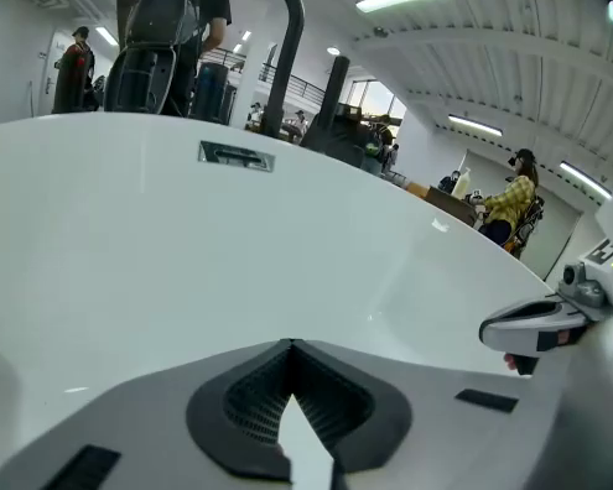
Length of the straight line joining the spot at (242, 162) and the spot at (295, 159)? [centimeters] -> 8.5
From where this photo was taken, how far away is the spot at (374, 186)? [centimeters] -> 41.0
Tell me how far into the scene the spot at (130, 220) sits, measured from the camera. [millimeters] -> 175
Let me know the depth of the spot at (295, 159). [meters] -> 0.276
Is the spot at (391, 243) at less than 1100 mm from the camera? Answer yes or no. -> Yes
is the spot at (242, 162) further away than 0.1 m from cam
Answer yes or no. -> Yes
